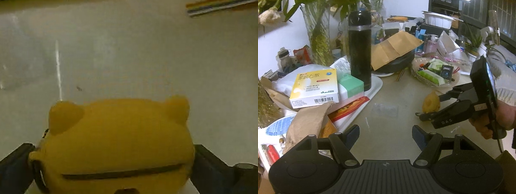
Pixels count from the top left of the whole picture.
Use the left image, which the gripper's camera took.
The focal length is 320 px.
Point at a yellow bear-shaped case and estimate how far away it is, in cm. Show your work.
Position in the image: (118, 140)
Endpoints: (30, 160), (195, 152)
Size in pixels = sqrt((195 - 30)^2 + (160 - 152)^2) = 165 px
Actual size: about 6.2 cm
Distance from the camera = focal length * actual size / size in pixels = 320 * 6.2 / 165 = 12.0 cm
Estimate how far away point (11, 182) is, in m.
0.10
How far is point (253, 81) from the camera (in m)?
0.22
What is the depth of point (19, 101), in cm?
19.6
